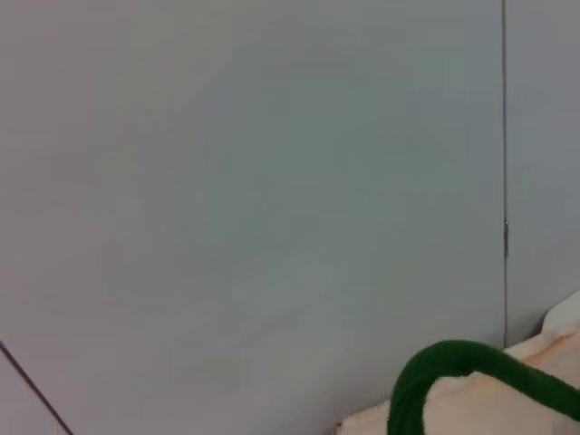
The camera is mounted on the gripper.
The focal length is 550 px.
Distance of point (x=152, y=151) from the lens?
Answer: Maybe 0.32 m.
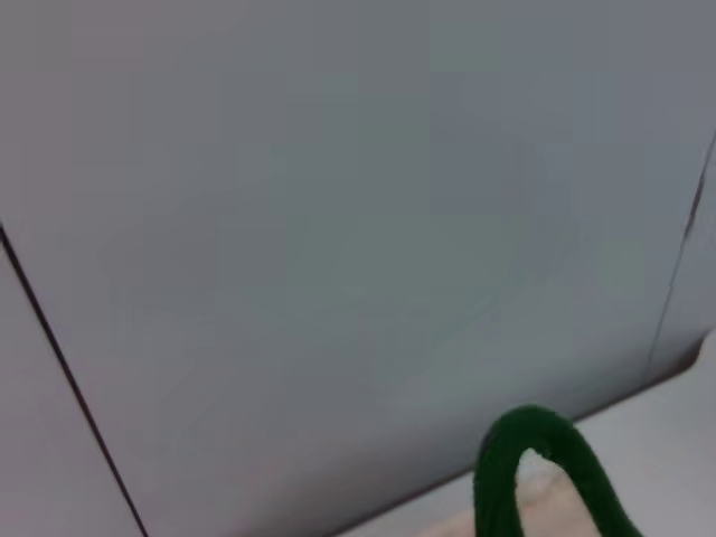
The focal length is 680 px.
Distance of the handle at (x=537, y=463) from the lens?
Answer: Maybe 0.47 m.
